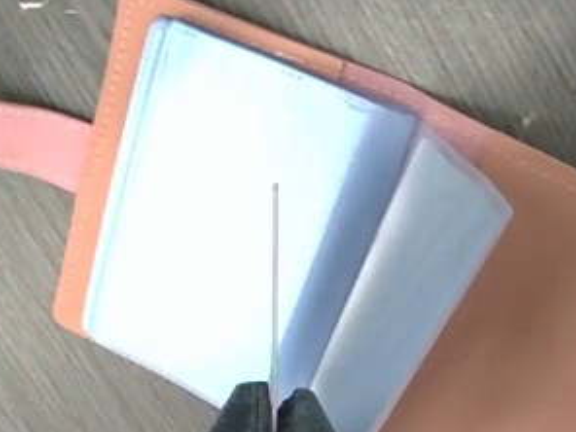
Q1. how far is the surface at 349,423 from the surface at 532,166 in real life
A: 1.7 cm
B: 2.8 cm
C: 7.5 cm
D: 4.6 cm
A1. C

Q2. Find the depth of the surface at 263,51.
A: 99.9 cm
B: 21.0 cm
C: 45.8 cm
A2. B

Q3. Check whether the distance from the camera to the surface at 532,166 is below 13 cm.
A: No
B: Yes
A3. A

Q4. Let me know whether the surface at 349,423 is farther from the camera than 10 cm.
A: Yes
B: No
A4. A

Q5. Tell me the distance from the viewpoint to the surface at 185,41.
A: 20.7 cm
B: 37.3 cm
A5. A

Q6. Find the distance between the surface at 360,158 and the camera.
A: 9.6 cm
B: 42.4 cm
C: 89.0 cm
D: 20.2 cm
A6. D

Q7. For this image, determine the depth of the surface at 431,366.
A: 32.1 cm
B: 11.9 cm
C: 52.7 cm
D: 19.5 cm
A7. D

